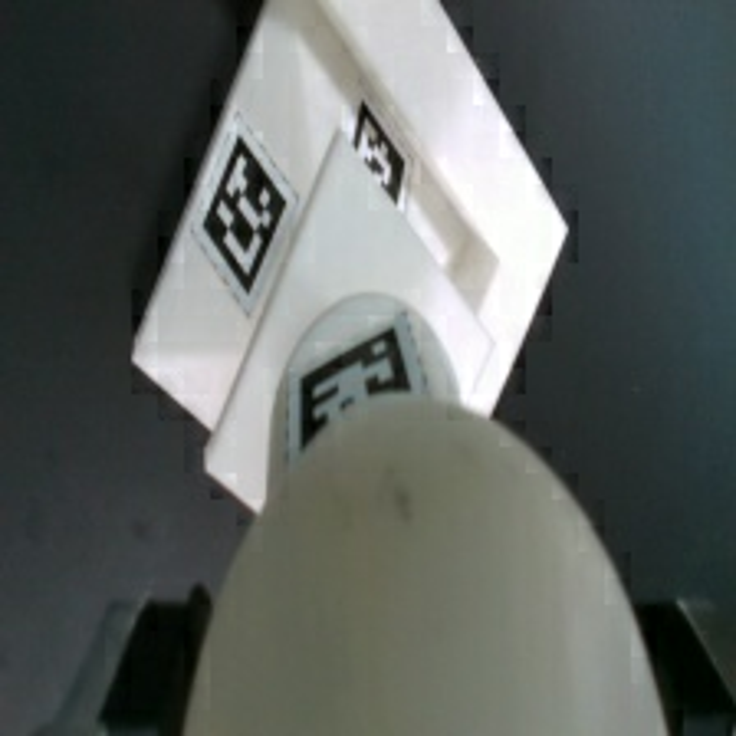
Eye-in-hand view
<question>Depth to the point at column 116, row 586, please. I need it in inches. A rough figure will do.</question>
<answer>7 inches</answer>
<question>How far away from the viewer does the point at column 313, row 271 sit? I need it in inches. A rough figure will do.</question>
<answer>5 inches</answer>
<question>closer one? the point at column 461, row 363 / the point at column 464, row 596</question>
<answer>the point at column 464, row 596</answer>
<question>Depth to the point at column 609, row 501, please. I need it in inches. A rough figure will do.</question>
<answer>10 inches</answer>
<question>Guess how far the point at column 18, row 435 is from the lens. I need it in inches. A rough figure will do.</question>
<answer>7 inches</answer>
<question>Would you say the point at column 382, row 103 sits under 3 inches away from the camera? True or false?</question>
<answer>false</answer>
